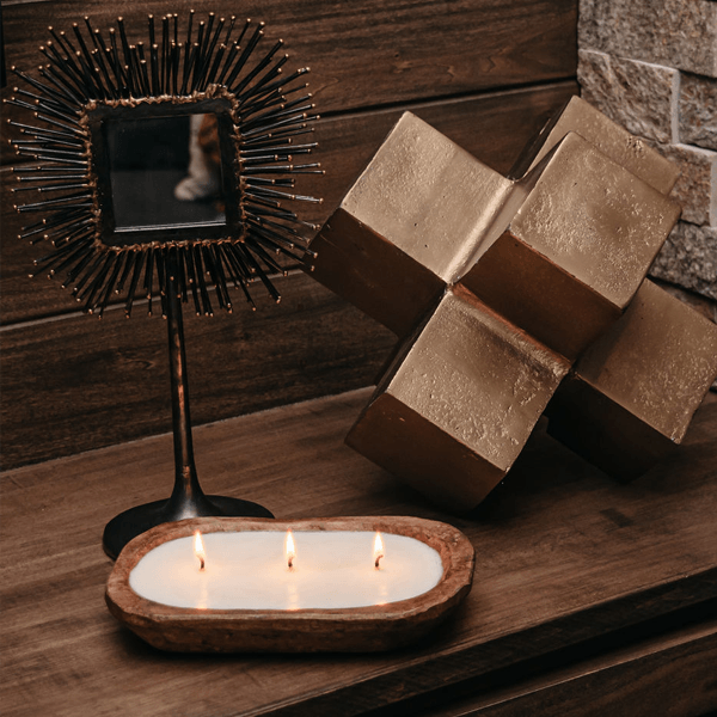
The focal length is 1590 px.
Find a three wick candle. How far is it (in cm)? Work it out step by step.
Location: (287, 569)
Edge pixels: (129, 576), (442, 567)
Apparent span = √((442 - 129)² + (576 - 567)²) = 313 px
Physical span ≈ 21.5 cm
Depth = focal length × physical span / apparent span = 1590 × 21.5 / 313 = 109.2 cm
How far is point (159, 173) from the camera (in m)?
1.13
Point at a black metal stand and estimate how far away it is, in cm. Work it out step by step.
Location: (184, 458)
Edge pixels: (172, 267), (172, 520)
Apparent span = 520 - 267 = 253 px
Physical span ≈ 19.3 cm
Depth = focal length × physical span / apparent span = 1590 × 19.3 / 253 = 121.3 cm
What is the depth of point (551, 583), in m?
1.14
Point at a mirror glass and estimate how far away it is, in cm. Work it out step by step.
Location: (165, 172)
Edge pixels: (106, 121), (225, 224)
Apparent span = √((225 - 106)² + (224 - 121)²) = 157 px
Physical span ≈ 11.1 cm
Depth = focal length × physical span / apparent span = 1590 × 11.1 / 157 = 112.4 cm
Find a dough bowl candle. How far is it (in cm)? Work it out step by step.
Location: (289, 582)
Edge pixels: (106, 593), (472, 575)
Apparent span = √((472 - 106)² + (593 - 575)²) = 366 px
Physical span ≈ 24.7 cm
Depth = focal length × physical span / apparent span = 1590 × 24.7 / 366 = 107.3 cm
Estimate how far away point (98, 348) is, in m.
1.37
